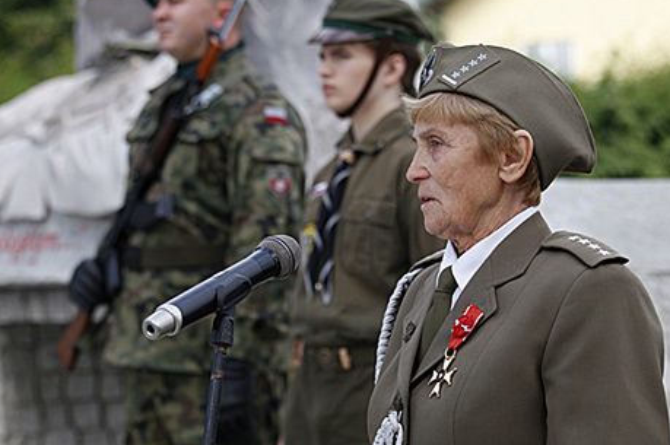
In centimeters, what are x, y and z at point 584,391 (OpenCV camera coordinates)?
(33, 22, 405)

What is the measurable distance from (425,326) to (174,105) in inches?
168

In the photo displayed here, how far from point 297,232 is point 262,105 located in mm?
418

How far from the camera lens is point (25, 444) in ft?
40.9

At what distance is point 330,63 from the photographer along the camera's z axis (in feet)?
26.1

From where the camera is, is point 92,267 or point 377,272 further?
point 92,267

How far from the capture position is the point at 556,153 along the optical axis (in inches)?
172

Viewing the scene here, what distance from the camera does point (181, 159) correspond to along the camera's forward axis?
8.61 metres

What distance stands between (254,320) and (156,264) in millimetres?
579

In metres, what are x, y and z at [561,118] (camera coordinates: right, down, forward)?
(0.32, -0.15, 4.41)

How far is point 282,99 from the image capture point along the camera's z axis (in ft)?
28.5

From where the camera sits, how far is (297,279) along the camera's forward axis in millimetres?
8522

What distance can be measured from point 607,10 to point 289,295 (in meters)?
47.5

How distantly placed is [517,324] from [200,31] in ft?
15.6

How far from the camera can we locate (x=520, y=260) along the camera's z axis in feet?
14.5

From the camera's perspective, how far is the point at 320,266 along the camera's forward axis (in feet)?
25.2

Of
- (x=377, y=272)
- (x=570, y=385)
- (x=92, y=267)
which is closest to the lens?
(x=570, y=385)

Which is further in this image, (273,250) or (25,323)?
(25,323)

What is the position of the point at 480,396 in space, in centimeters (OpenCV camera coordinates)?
(20, 24, 425)

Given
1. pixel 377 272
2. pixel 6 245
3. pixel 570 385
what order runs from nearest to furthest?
pixel 570 385 → pixel 377 272 → pixel 6 245

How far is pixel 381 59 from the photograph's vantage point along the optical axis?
7.92 metres

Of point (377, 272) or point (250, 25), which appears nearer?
point (377, 272)

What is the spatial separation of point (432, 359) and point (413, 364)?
11cm
